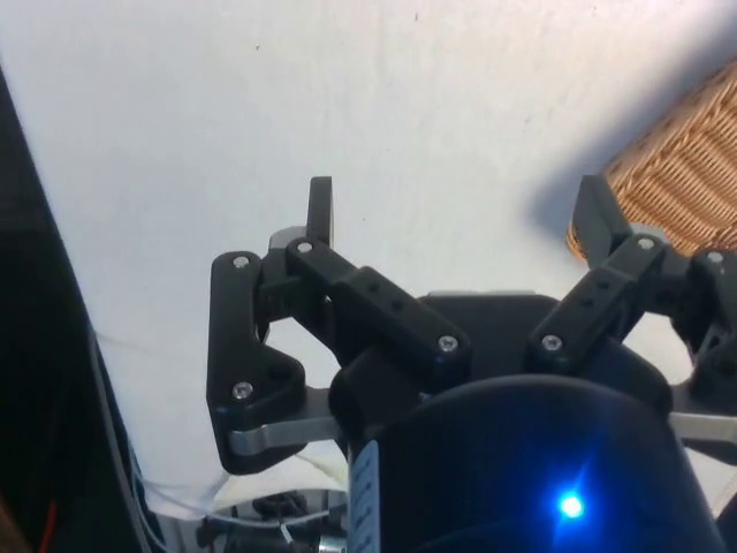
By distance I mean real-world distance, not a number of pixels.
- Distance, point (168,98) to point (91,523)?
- About 0.774 metres
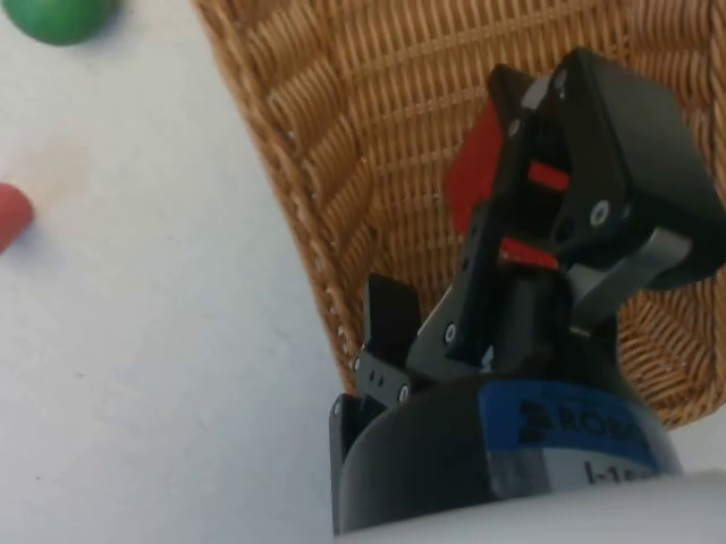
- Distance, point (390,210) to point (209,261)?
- About 0.110 metres
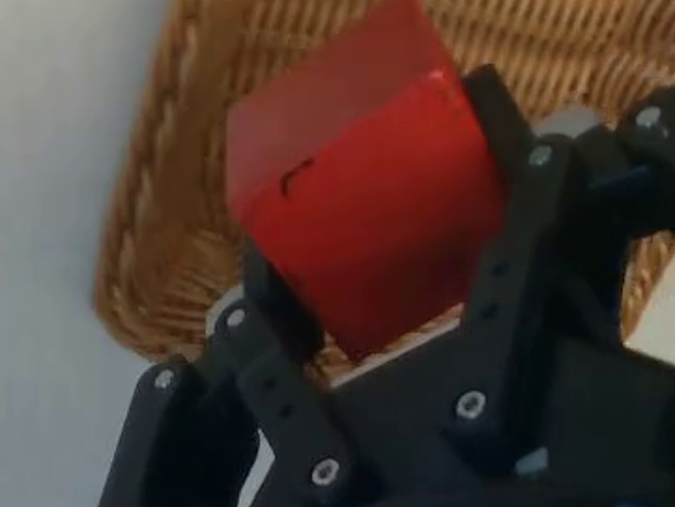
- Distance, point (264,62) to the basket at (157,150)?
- About 0.062 metres
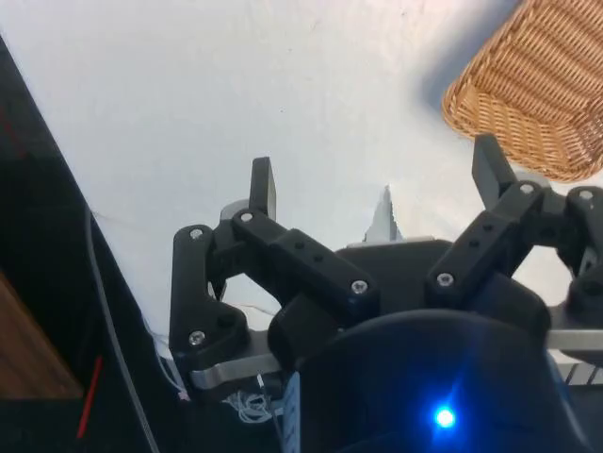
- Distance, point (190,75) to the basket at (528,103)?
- About 0.346 metres
